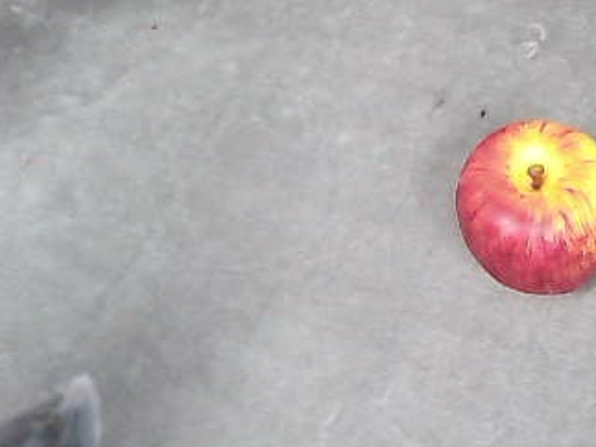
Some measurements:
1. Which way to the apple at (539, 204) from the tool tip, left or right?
right
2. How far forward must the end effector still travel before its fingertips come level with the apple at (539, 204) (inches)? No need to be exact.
approx. 8 inches
